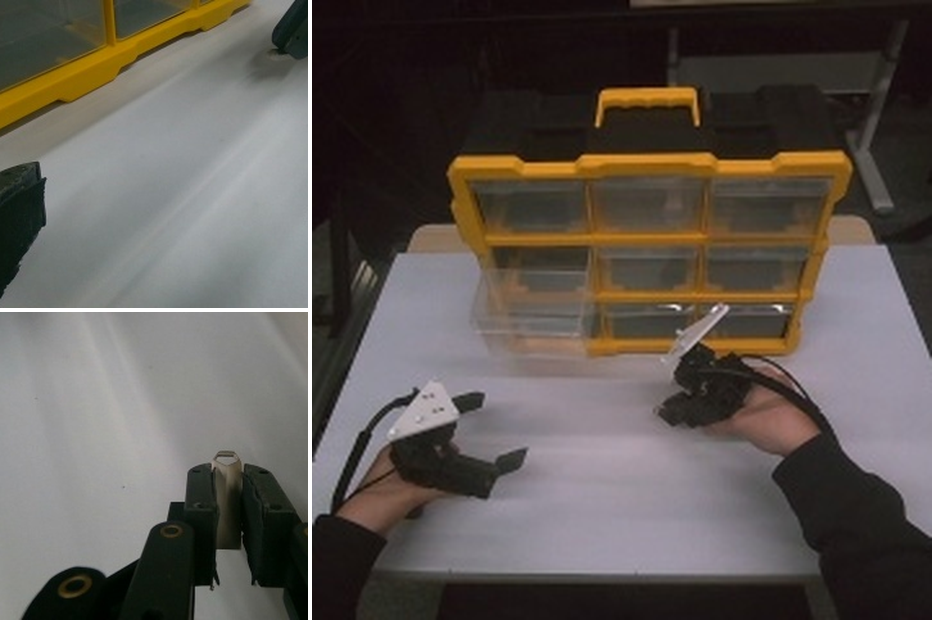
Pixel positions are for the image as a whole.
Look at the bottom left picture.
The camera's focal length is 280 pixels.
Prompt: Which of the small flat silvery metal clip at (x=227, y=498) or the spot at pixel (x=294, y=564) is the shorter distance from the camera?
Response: The spot at pixel (x=294, y=564).

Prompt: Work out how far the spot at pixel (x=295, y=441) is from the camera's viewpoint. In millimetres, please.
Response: Around 138 millimetres.

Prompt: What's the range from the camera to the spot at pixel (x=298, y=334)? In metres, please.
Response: Around 0.153 metres.

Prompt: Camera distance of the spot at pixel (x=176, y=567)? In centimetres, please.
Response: Around 5.6 centimetres.

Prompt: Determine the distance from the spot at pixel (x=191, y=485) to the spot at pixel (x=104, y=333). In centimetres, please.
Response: Around 14.5 centimetres.

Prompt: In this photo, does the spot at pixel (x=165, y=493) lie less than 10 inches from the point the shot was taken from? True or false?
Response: True.

